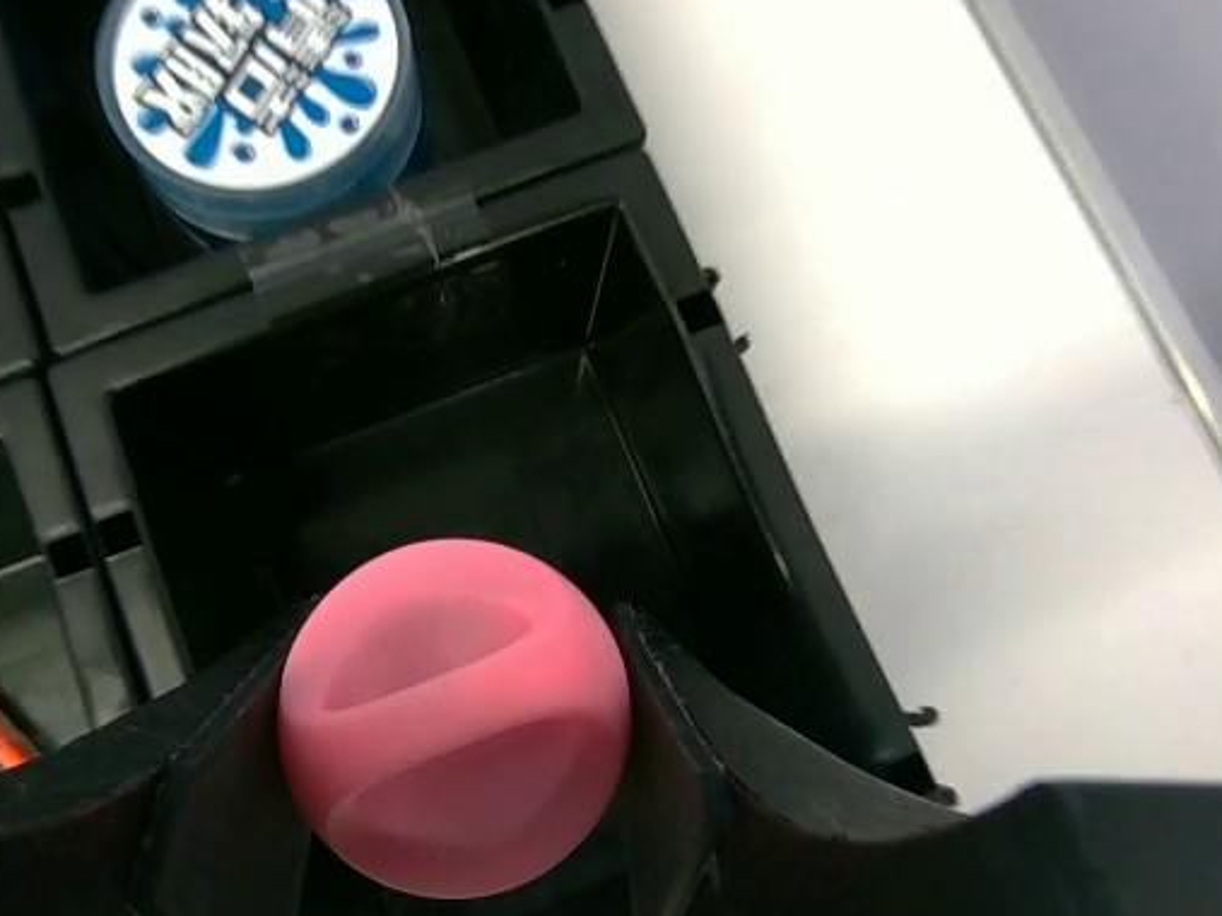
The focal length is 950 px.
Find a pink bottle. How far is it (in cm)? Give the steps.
Location: (454, 688)
Endpoints: (454, 541), (454, 897)
Size in pixels = 897 - 541 = 356 px
True size ~ 4.2 cm
Distance from the camera = focal length * true size / size in pixels = 950 * 4.2 / 356 = 11.2 cm
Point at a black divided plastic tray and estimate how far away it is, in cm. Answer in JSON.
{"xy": [524, 92], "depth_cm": 21.8}
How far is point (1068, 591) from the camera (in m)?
0.241
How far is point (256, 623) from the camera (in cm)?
21.7
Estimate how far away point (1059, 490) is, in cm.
24.6
